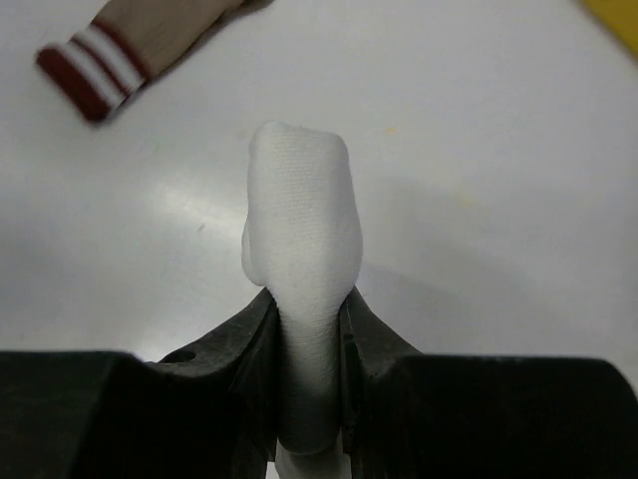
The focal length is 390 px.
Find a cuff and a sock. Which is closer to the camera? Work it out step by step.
Cuff: at (98, 72), depth ~ 28.3 cm
Sock: at (302, 246), depth ~ 11.6 cm
Comparison: 11.6 < 28.3
Closer to the camera: sock
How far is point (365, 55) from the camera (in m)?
0.293
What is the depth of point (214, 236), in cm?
27.1
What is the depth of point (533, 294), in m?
0.256
